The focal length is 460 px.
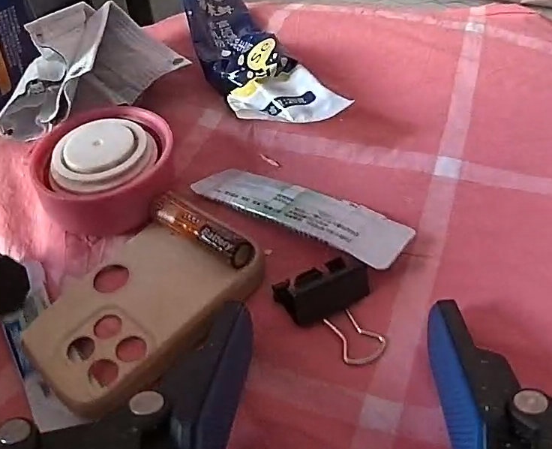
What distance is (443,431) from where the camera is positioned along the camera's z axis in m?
0.095

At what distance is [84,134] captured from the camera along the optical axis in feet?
0.543

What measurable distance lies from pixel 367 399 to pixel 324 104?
0.105m

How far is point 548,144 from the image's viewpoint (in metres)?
0.156

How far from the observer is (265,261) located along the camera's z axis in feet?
0.463

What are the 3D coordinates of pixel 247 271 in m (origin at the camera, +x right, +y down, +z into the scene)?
(-0.008, 0.014, 0.137)

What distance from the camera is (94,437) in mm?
71

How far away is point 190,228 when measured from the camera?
0.149m

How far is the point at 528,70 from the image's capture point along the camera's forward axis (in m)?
0.184

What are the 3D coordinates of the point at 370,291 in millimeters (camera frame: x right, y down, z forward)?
(27, 19, 129)

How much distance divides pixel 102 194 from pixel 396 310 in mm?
102

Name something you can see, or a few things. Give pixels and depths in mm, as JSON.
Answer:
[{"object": "flat white wrapper", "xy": [306, 213], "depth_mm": 150}, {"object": "orange battery", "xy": [206, 238], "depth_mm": 146}, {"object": "black binder clip", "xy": [322, 293], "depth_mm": 125}]

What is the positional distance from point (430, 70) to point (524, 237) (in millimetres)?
97

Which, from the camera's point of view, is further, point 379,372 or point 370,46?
point 370,46

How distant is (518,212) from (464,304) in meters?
0.043

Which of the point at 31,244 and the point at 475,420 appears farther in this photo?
the point at 31,244

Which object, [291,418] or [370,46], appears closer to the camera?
[291,418]

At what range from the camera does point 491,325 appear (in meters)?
0.113
